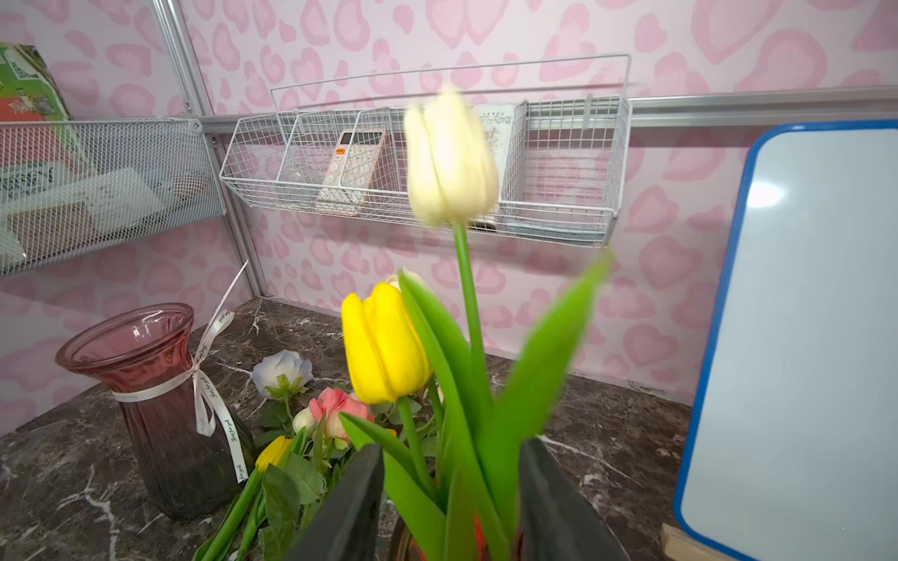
The straight-line distance between the gripper tips and the yellow tulip at (x=282, y=441) is 0.41 m.
The fingertips would come level with the vase at (x=132, y=353) after a forward move of 0.16 m.
Measured against the claw, the vase at (x=132, y=353) lies left.
